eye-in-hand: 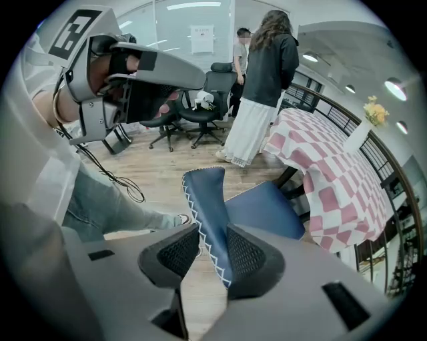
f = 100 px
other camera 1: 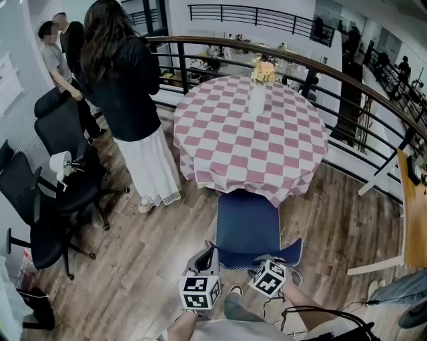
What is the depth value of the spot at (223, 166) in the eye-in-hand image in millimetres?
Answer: Approximately 1234 mm.
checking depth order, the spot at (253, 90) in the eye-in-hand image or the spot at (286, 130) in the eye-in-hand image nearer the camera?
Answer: The spot at (286, 130) in the eye-in-hand image.
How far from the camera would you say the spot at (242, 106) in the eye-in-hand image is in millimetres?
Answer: Approximately 766 mm.
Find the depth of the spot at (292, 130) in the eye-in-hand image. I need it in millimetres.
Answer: Approximately 352 mm.
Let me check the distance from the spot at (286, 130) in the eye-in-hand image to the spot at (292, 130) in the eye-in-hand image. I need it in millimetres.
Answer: Approximately 31 mm.
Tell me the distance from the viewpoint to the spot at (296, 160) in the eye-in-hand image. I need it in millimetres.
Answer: Approximately 313 mm.
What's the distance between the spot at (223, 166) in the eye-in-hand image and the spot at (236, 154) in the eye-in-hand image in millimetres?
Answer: Approximately 271 mm.
